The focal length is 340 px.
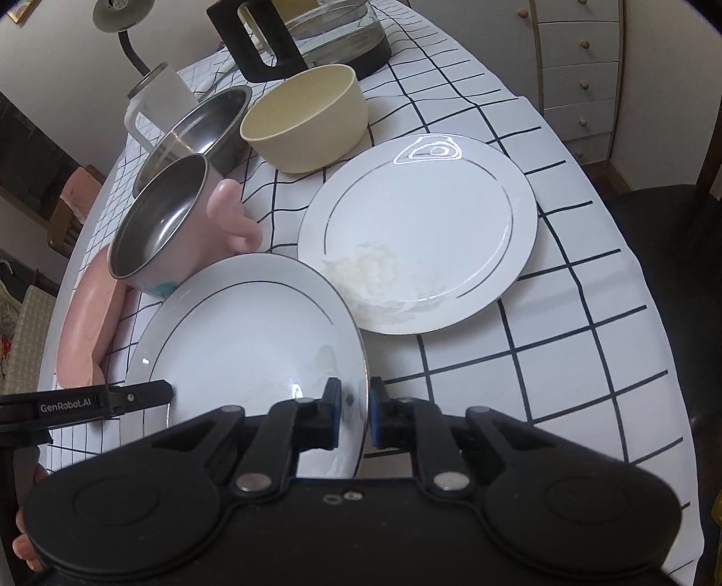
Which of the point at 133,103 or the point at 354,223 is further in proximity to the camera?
the point at 133,103

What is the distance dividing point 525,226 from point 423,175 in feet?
0.287

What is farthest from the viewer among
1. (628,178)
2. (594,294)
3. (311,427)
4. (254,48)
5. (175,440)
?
(628,178)

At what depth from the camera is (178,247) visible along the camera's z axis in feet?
0.675

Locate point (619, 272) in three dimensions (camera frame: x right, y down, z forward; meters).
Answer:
(0.152, -0.020, 0.147)

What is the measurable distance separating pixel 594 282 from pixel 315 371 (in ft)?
0.551

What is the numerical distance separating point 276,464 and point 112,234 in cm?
55.5

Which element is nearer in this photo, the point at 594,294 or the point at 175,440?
the point at 175,440

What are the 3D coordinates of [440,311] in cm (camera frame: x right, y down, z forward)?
(4.7, 0.3, 17.9)

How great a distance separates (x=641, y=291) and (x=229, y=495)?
20.9cm

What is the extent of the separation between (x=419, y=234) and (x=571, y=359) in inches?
4.74

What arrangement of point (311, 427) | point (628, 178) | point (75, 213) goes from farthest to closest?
point (75, 213)
point (628, 178)
point (311, 427)

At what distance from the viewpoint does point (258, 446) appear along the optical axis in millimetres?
70

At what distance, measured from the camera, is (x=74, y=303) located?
1.143ft

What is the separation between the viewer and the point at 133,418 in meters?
0.198

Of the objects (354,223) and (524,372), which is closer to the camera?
(524,372)

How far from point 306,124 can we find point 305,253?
0.324 ft

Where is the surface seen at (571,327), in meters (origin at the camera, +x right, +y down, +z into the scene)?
(0.114, 0.011, 0.150)

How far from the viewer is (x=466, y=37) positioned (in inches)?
20.94

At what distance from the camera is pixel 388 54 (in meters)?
0.325

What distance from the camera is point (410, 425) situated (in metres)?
0.092

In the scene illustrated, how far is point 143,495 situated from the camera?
45mm

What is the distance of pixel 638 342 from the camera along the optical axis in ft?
0.426
